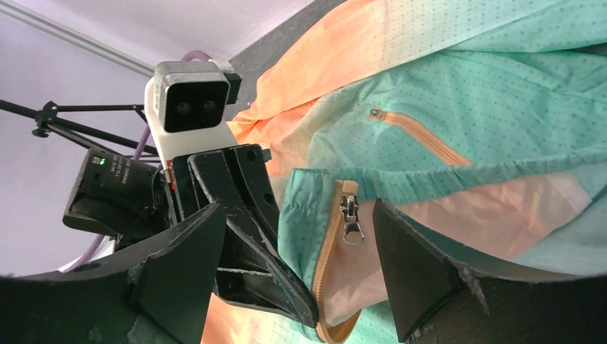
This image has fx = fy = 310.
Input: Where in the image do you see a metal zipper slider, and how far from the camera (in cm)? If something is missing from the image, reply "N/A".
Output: <351, 216>, 16.4 cm
